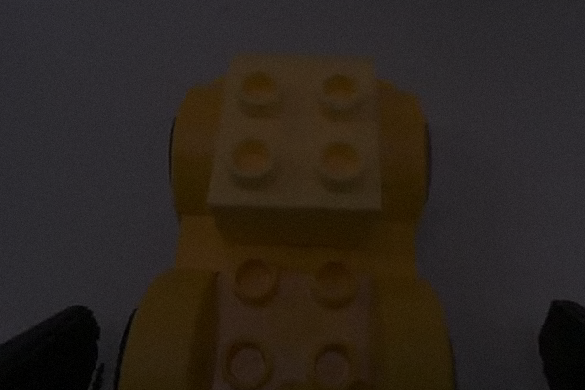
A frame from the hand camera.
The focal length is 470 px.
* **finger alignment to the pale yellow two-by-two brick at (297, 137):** Left by 5 mm; up by 37 mm
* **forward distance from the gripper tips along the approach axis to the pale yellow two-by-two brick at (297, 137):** 14 mm
